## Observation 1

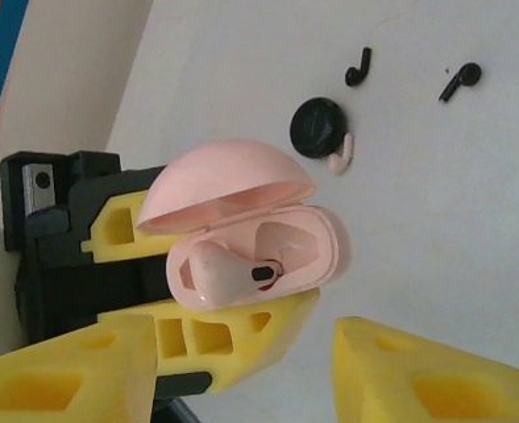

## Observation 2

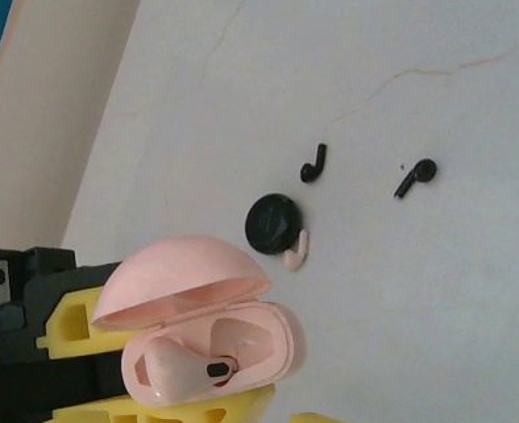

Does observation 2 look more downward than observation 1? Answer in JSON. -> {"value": "no"}
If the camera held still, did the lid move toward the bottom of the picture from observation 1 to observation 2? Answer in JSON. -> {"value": "yes"}
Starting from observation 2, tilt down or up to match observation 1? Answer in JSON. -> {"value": "down"}
